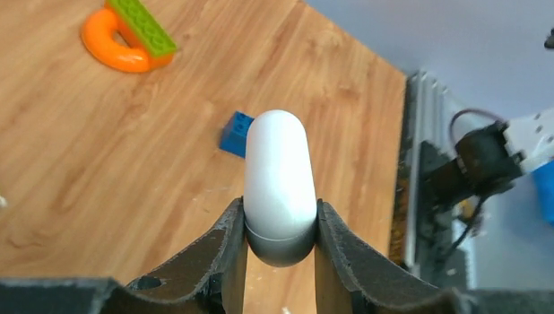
Query: Camera distance of the spot at pixel (224, 109)? Reply in plain English.
Result: 496 mm.
Query: the camera and the spot at pixel (520, 283) more than 1000 mm apart?
Result: No
Query: Distance of the spot at pixel (30, 61) relative to the spot at pixel (520, 283)? Reply in plain English.
Result: I'd say 755 mm.
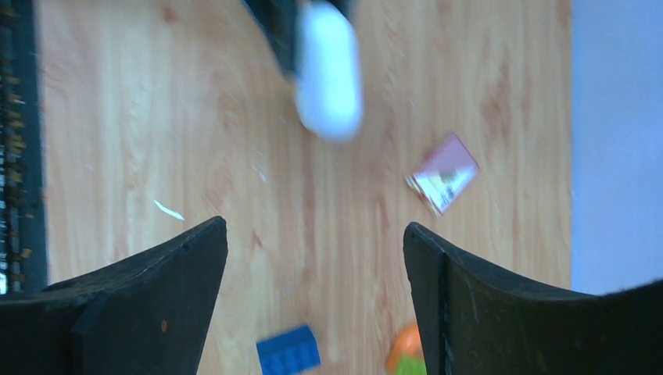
Query: Camera distance of the spot at pixel (456, 218)? Reply in plain English.
Result: 473 mm.
Query: the camera and the spot at pixel (637, 273) more than 230 mm apart?
Result: Yes
Query: Distance of the spot at pixel (240, 295) relative to the spot at pixel (637, 273)? Reply in plain English.
Result: I'd say 535 mm.
